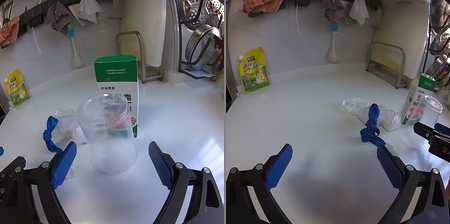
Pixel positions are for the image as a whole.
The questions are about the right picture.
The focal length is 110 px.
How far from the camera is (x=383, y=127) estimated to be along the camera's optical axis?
21.0 cm

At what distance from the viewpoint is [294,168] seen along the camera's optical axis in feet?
0.441

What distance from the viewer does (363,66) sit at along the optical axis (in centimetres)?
51.5

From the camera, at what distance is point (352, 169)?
0.141m

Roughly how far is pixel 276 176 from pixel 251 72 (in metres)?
0.442

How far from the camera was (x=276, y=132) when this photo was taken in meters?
0.186

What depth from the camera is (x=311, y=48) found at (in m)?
0.375

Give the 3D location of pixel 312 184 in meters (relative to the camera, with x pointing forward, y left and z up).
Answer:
(0.118, 0.035, -0.101)

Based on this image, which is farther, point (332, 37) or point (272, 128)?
point (332, 37)

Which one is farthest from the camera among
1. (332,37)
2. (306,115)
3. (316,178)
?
(332,37)

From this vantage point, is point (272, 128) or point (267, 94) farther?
point (267, 94)

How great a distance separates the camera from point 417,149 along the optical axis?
163mm

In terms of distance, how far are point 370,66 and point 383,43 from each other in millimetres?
165

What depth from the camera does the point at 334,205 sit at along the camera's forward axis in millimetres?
97

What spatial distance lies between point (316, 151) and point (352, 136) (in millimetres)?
73

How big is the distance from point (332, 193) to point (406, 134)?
0.192 meters

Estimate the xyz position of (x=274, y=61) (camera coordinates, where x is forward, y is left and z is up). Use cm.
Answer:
(34.2, 26.1, 21.4)
